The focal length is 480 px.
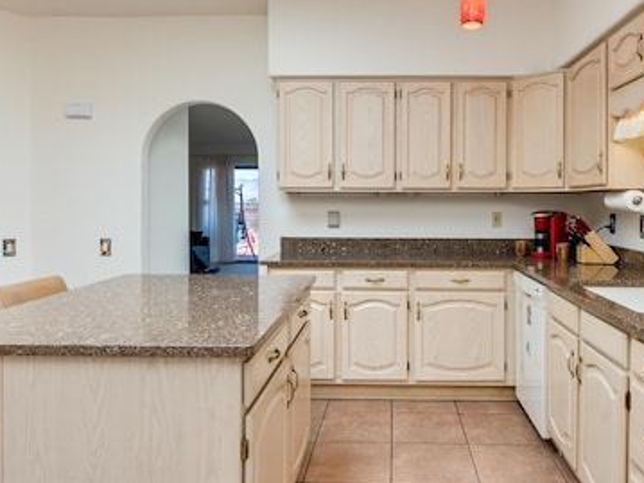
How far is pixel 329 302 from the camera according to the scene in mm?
3132

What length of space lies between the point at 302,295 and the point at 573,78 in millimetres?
2127

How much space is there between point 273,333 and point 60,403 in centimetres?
57

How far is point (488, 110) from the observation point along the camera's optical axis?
310 centimetres

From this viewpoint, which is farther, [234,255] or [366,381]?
[234,255]

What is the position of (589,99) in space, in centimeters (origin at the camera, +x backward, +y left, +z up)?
(-250, -152, 80)

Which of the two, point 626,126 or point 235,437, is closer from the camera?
point 235,437

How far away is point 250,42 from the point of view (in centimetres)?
368

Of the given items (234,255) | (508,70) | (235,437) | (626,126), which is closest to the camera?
(235,437)

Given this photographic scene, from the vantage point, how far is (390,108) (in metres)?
3.20

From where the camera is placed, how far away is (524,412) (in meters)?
2.82

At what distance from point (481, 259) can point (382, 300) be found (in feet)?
2.69

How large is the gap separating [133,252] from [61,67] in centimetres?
153

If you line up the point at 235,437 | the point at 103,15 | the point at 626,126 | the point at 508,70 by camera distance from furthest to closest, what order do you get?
the point at 103,15, the point at 508,70, the point at 626,126, the point at 235,437

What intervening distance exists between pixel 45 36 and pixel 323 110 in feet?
7.62

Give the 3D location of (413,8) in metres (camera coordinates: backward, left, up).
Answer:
(-3.14, -0.63, 1.60)

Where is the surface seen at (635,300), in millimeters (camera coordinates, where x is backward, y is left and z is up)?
(-2057, -1438, -270)

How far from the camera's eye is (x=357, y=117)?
3237 mm

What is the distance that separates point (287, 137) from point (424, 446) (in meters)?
2.08

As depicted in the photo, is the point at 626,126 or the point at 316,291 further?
the point at 316,291

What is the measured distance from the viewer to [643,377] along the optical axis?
1.39m

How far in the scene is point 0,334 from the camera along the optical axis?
4.86 ft

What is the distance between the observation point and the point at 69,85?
3.92m
